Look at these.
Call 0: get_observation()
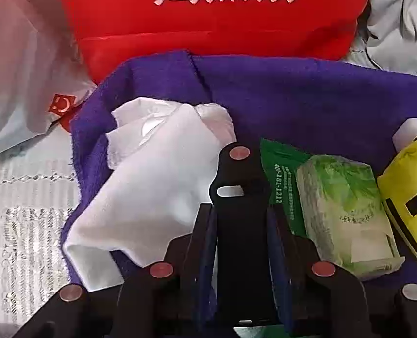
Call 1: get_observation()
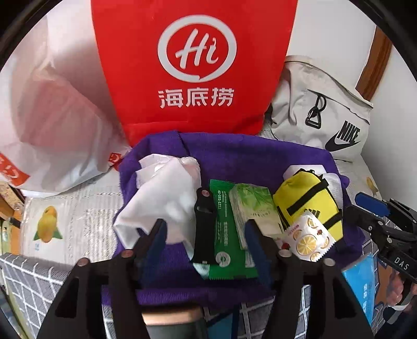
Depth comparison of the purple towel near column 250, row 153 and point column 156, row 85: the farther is the purple towel near column 250, row 153.
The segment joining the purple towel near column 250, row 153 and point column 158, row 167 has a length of 14.0 cm.
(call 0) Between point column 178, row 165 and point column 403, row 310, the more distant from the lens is point column 178, row 165.
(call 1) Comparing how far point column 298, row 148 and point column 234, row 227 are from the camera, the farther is point column 298, row 148.
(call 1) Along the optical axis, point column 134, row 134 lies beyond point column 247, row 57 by 8.4 cm.
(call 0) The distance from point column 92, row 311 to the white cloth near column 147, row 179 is 6.6 cm.
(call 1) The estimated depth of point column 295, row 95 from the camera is 21.4 cm.
